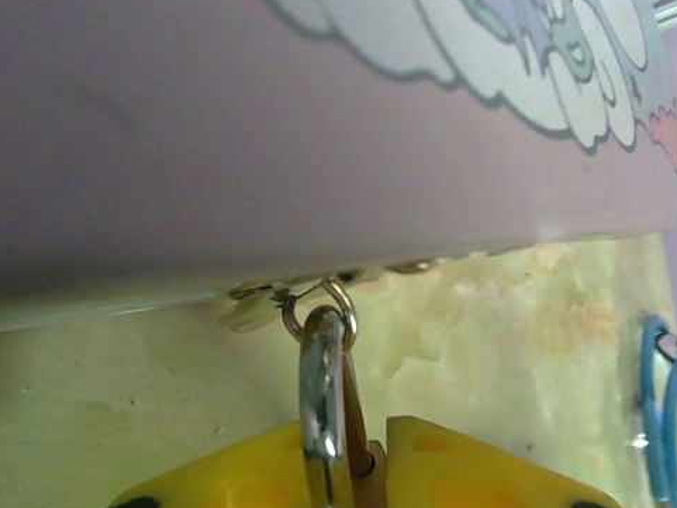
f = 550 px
**Question:** Which one is less deep in the scene, pixel (187,321) or pixel (569,449)?
**Answer:** pixel (187,321)

**Question:** Looking at this photo, what's the depth of pixel (287,346)?
**Answer:** 12 cm

**Question:** Is the gap between the camera and pixel (35,415) smaller than 6 cm?
**Answer:** nope

**Question:** From the camera, how far is pixel (643,351)?
**Answer:** 36 cm

**Question:** Need the closer of pixel (600,273) and pixel (290,487) to the camera.
**Answer:** pixel (290,487)

**Question:** Give the 3D distance separating pixel (35,415) and pixel (569,449).
**Answer:** 22 cm

